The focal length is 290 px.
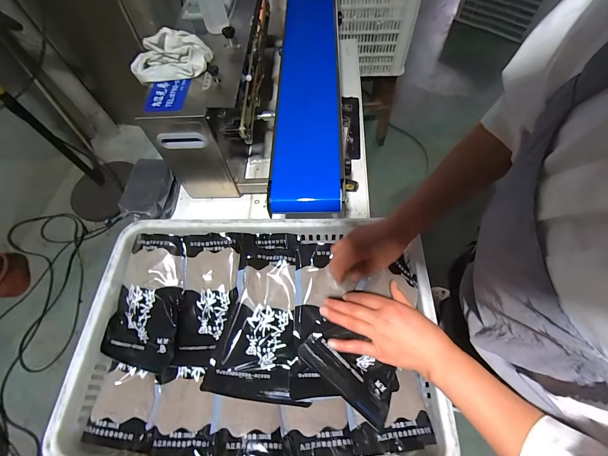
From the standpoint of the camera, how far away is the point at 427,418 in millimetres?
457

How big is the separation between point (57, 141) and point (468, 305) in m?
1.751

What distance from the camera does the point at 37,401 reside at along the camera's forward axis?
1.192 meters

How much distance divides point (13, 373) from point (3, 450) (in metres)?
0.280

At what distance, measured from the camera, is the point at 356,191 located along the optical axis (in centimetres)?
74.4

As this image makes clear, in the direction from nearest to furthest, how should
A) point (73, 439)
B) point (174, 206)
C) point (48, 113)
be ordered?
point (73, 439)
point (174, 206)
point (48, 113)

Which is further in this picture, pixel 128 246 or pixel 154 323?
pixel 128 246

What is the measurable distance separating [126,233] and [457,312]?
68.0 cm

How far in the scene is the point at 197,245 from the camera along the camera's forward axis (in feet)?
1.785

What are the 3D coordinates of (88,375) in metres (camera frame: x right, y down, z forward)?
(-0.372, 0.255, 0.505)

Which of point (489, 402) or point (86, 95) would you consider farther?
point (86, 95)

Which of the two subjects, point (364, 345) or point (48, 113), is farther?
point (48, 113)

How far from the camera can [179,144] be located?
0.590 metres

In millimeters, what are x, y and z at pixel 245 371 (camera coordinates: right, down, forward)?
(-95, 237, 480)

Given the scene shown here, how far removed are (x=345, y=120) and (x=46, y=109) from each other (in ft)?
5.414

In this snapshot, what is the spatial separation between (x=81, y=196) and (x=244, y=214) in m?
1.293

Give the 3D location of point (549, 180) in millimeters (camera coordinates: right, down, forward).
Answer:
(182, -35, 217)

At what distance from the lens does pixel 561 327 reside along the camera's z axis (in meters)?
0.199

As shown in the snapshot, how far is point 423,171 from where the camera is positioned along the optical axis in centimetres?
164.6

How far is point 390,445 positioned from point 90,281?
1.598 m

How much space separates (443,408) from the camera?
0.436 metres

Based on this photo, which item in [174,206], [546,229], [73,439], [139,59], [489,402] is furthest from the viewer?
[174,206]

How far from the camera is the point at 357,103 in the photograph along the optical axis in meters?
0.904
